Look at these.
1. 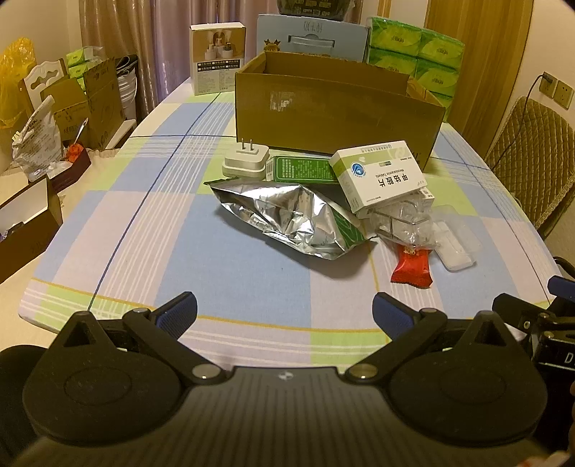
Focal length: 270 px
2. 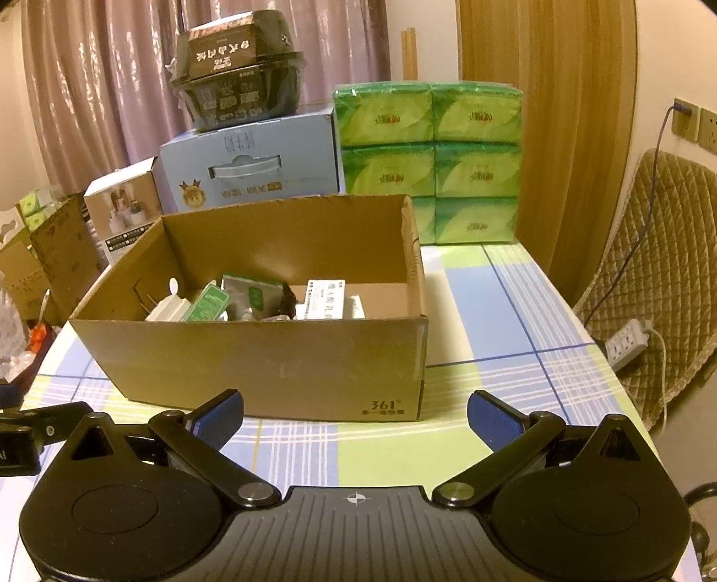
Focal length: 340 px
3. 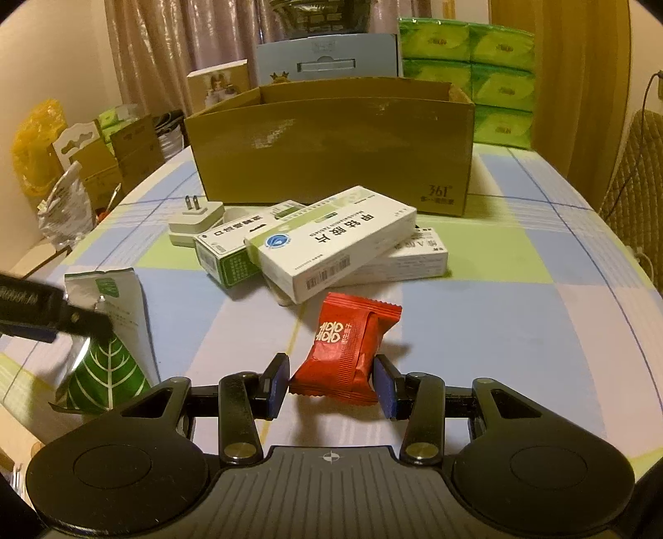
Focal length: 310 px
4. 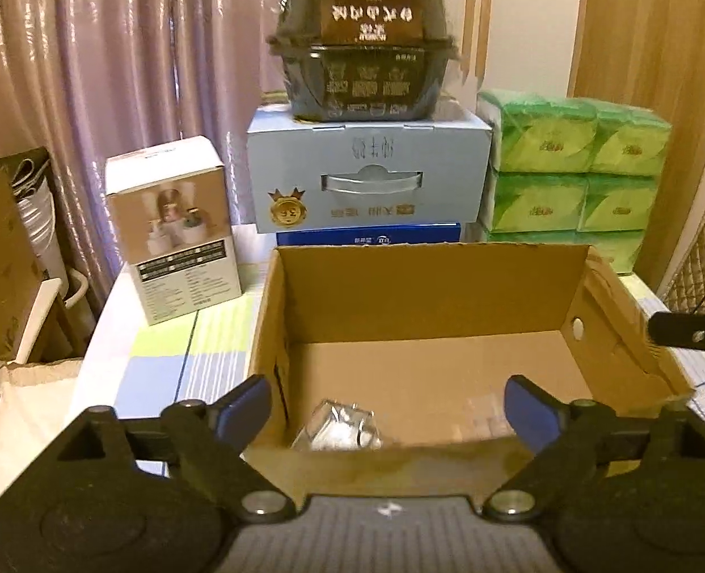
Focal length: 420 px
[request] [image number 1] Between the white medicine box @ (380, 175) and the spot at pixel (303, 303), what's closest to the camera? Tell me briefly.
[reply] The spot at pixel (303, 303), it seems.
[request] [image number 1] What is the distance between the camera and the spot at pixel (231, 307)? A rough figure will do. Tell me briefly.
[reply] Close to 23 cm.
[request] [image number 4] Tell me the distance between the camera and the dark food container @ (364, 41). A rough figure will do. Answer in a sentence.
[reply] Its depth is about 36 cm.
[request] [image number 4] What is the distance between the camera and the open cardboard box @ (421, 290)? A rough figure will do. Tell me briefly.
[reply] Roughly 43 cm from the viewpoint.
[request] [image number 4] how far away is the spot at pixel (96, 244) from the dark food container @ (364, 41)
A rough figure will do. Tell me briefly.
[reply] About 142 cm.
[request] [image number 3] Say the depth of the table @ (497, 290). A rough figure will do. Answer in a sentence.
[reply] That's 23 cm.
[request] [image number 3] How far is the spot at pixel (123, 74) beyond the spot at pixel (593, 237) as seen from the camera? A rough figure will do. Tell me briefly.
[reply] 95 cm more distance.
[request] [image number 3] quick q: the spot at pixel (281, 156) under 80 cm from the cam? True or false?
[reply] True.
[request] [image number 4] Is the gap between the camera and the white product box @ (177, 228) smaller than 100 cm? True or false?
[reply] True.
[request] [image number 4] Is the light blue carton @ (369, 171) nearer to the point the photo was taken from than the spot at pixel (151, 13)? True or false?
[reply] True.
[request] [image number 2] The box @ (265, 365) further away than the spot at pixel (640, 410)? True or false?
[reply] False.
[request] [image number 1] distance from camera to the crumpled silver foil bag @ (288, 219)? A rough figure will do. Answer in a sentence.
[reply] It's roughly 28 cm from the lens.
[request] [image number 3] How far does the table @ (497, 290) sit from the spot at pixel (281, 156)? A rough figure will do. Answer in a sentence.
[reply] My estimate is 26 cm.
